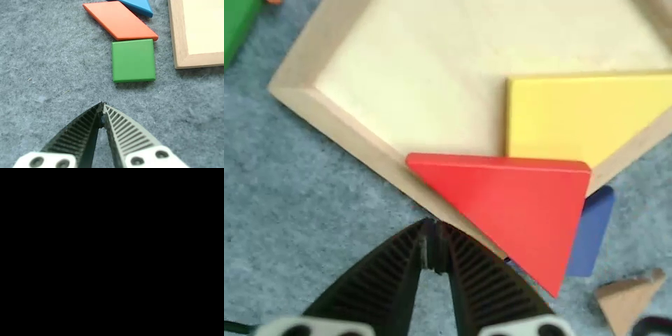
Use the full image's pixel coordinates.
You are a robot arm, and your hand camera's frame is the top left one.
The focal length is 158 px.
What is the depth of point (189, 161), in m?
0.12
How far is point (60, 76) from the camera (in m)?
0.15
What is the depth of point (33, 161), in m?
0.07
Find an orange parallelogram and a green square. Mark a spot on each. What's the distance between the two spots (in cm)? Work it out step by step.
Orange parallelogram: pixel (119, 20), depth ≈ 13.7 cm
Green square: pixel (133, 60), depth ≈ 13.0 cm
Offset in the image plane ≈ 3.7 cm
Depth offset = 13.7 − 13.0 = 0.7 cm
Total distance = √(offset in the image plane² + depth offset²) = √(3.7² + 0.7²) = 3.8 cm
